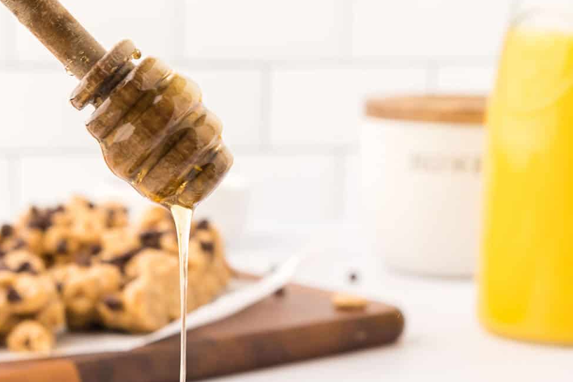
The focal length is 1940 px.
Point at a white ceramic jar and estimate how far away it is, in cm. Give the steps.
Pixel: (423, 180)
Endpoints: (421, 95), (427, 273)
Apparent size = √((427 − 421)² + (273 − 95)²) = 178 px
Physical size ≈ 13.8 cm
Depth = focal length × physical size ÷ apparent size = 1940 × 13.8 ÷ 178 = 150.4 cm
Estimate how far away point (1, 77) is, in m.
1.787
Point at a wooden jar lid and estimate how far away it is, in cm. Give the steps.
Pixel: (429, 108)
Endpoints: (365, 107), (484, 110)
Apparent size = √((484 − 365)² + (110 − 107)²) = 119 px
Physical size ≈ 9.3 cm
Depth = focal length × physical size ÷ apparent size = 1940 × 9.3 ÷ 119 = 151.6 cm
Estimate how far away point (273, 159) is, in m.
1.848
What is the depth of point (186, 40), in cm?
179.6
